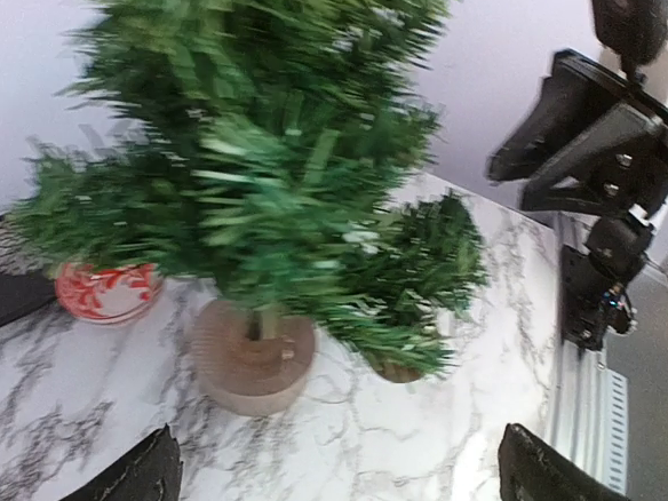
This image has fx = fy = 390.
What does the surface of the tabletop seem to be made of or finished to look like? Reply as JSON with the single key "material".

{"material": "marble or a marble-look finish"}

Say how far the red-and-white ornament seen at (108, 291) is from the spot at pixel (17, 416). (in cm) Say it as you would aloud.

Sixteen centimetres.

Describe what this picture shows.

Small artificial evergreen trees stand on a pale, veined tabletop near a round patterned item, with a black robotic gripper at the right and dark parts poking in along the bottom edge.

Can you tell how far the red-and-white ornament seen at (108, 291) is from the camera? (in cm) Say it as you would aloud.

Thirty-six centimetres.

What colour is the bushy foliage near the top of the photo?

The foliage is green.

